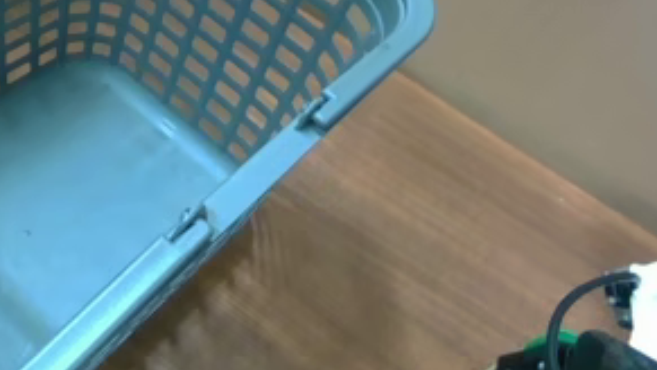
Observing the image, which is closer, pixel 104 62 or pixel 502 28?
pixel 104 62

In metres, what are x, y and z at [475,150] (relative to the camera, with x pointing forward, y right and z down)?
(0.836, 0.155, -0.040)

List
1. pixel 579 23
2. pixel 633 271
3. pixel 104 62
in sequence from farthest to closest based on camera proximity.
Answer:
pixel 579 23 → pixel 104 62 → pixel 633 271

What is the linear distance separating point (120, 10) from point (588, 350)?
23.27 inches

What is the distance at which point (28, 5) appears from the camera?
0.558 meters

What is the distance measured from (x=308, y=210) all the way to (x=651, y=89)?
0.360 m

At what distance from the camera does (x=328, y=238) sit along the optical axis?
69.2 centimetres

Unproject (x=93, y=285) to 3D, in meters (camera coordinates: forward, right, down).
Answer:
(0.552, -0.181, 0.078)

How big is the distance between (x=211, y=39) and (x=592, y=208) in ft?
1.550

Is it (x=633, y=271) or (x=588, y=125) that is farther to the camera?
(x=588, y=125)

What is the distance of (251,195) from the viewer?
340mm

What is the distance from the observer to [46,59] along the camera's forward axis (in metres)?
0.624

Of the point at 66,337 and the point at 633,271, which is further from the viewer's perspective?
the point at 633,271

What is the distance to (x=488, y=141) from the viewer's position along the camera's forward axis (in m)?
0.851

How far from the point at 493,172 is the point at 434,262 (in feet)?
0.502

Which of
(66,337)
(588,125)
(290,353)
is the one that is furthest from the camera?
(588,125)

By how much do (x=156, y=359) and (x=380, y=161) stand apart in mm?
322

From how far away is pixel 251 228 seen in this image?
0.666m

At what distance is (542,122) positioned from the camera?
2.785ft

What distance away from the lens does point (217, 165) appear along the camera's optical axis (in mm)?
653

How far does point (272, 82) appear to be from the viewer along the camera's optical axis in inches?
23.09

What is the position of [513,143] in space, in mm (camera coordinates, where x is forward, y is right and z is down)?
(878, 205, -50)

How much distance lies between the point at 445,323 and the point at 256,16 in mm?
321
